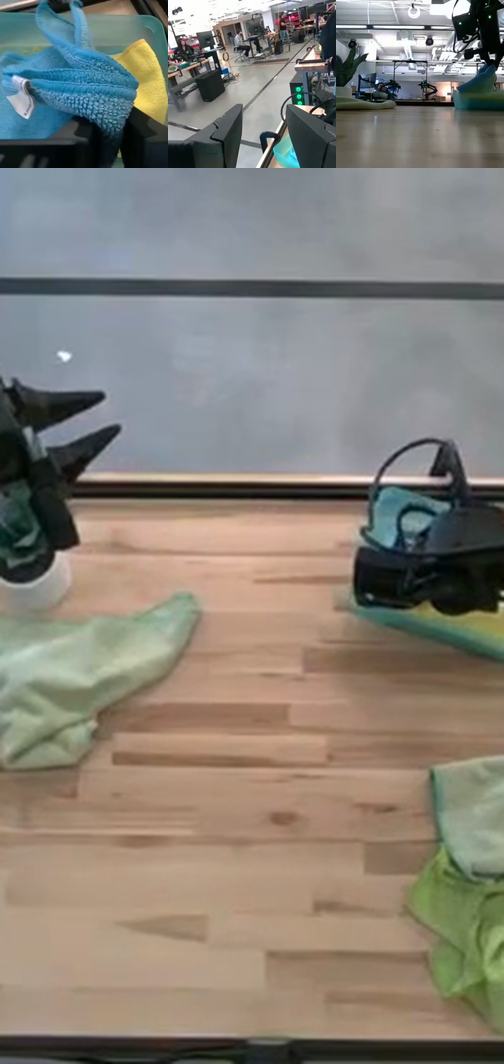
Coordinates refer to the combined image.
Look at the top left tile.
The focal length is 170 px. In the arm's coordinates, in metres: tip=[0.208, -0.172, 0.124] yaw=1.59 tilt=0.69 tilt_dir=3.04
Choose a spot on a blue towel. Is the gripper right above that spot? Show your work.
Blue towel: pixel (73, 84)
Where the gripper would land: (107, 103)
Gap right in the image ≈ -0.022 m
Gap up in the image ≈ 0.004 m
Image right, in the arm's axes = (cos(yaw), sin(yaw)) = (cos(1.59), sin(1.59)) = (-0.019, 1.000)
Image up, in the arm's axes = (-sin(yaw), cos(yaw)) = (-1.000, -0.019)
Move = gap right × image right + gap up × image up = -0.022 × (-0.019, 1.000) + 0.004 × (-1.000, -0.019) = (-0.004, -0.022) m
Goal = tip + move = (0.208, -0.172) + (-0.004, -0.022) = (0.204, -0.194) m
Length of the move = √((-0.004)² + (-0.022)²) = 0.022 m
Lined up (within 0.02 m)? 0.022 ≥ 0.02, so no
